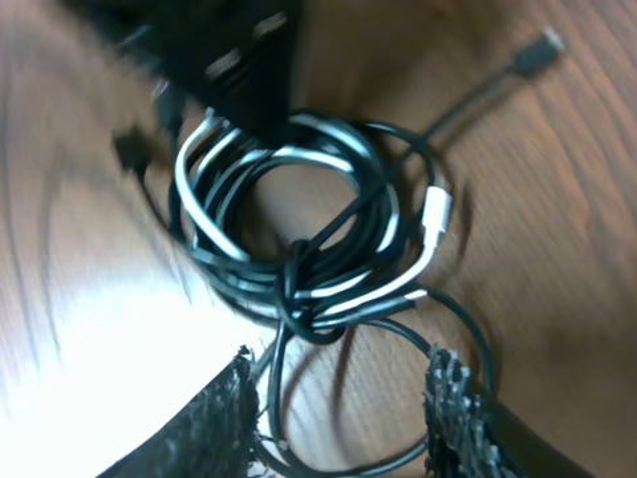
Q1. Would you need to slide right to line up with the coil @ <297, 227>?
A1. No

Q2. What distance is the coil @ <297, 227> from the camera at in millimetres? A rough figure will do.
A2. Approx. 219 mm

